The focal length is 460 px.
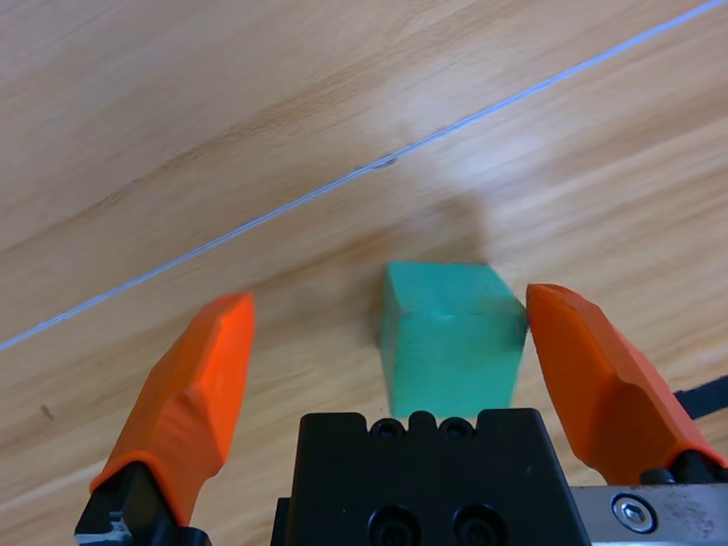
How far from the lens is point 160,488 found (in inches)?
3.19

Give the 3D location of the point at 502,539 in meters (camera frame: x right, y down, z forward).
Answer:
(0.019, 0.036, 0.061)

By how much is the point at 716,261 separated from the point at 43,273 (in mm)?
261

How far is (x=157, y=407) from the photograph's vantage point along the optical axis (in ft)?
0.289

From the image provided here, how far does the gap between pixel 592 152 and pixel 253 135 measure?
118 mm

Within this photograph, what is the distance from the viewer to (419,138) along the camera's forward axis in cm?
15.8

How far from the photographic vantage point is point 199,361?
0.100m

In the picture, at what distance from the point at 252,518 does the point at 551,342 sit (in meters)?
0.178

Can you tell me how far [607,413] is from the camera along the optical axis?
9.8 cm

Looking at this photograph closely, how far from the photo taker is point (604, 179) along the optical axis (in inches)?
6.62

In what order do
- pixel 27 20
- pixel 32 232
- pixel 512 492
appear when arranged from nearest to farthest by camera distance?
1. pixel 512 492
2. pixel 27 20
3. pixel 32 232

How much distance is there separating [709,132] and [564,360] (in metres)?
0.113

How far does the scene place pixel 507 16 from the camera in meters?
0.145

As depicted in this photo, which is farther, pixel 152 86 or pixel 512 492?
pixel 152 86

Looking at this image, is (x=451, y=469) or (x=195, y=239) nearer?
(x=451, y=469)

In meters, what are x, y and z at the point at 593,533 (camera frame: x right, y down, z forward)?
(0.034, 0.038, 0.066)

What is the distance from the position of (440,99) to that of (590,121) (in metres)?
0.054

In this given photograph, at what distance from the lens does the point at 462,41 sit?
0.147 metres

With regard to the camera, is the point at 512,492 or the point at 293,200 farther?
the point at 293,200

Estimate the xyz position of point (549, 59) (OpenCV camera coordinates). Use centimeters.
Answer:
(6.0, -7.0, 15.1)

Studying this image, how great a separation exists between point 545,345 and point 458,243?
5.8 centimetres

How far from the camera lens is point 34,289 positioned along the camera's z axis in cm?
17.0

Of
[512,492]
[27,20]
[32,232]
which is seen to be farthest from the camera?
[32,232]
